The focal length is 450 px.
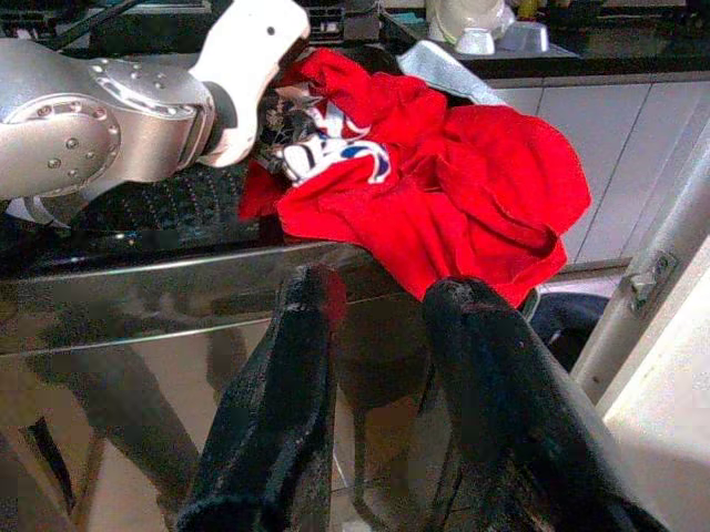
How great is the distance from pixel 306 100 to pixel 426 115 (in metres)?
0.09

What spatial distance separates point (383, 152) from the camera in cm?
31.1

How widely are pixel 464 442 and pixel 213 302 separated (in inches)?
9.60

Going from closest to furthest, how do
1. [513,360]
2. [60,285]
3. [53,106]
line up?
[513,360], [53,106], [60,285]

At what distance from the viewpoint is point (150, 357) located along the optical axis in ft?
1.01

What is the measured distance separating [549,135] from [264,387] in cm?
26.4

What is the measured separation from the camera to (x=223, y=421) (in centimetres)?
6.4

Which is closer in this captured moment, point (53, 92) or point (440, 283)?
point (440, 283)

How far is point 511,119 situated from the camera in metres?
0.29

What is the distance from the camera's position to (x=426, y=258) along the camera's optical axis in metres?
0.27

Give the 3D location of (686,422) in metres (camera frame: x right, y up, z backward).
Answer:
(0.207, -0.100, -0.277)

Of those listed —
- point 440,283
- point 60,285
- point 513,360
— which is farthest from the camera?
point 60,285

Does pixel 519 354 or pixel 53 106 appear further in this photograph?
pixel 53 106

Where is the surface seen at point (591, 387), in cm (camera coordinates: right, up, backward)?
(17.3, -9.2, -32.4)

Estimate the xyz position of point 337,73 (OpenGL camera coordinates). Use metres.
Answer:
(-0.011, 0.133, -0.318)

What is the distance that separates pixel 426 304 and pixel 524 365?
0.103 ft

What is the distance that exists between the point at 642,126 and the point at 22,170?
1.04 metres

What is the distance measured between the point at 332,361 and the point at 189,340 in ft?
0.85

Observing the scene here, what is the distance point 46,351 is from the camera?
0.29 metres

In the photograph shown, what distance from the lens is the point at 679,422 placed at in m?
0.28

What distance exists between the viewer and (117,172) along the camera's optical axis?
0.746 ft

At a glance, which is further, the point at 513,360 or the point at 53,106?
the point at 53,106

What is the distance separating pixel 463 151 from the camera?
0.29 meters
